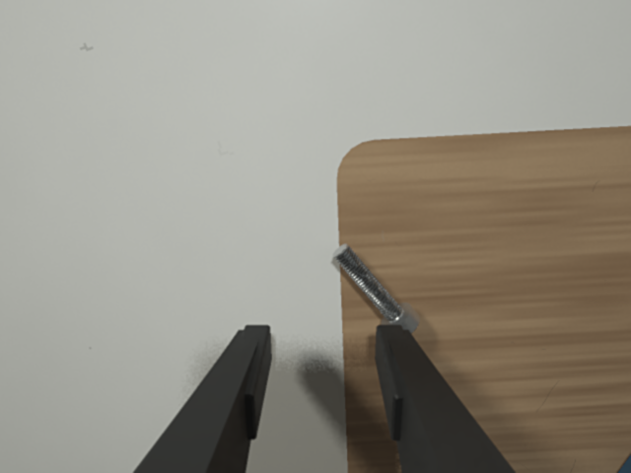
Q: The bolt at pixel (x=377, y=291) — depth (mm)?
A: 125 millimeters
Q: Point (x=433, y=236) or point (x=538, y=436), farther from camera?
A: point (x=538, y=436)
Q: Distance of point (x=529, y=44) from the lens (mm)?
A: 115 millimeters
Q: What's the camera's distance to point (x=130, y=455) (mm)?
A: 151 millimeters
